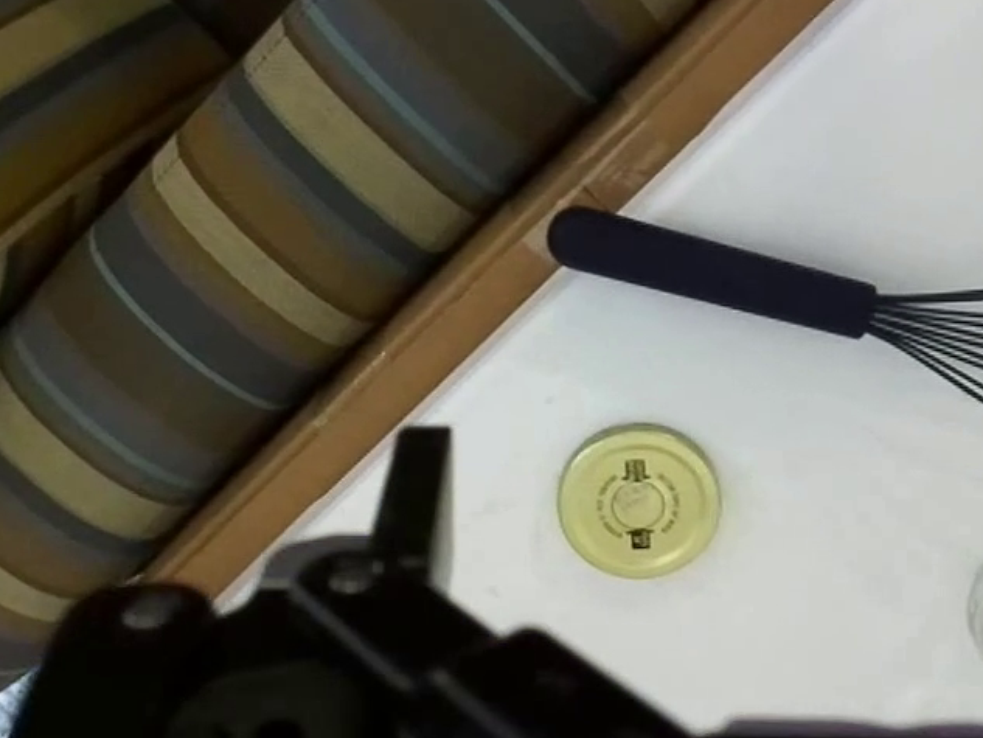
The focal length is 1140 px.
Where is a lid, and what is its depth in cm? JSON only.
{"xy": [639, 483], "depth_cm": 46.0}
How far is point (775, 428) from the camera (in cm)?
46.1
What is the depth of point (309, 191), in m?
0.48
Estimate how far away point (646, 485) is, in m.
0.46
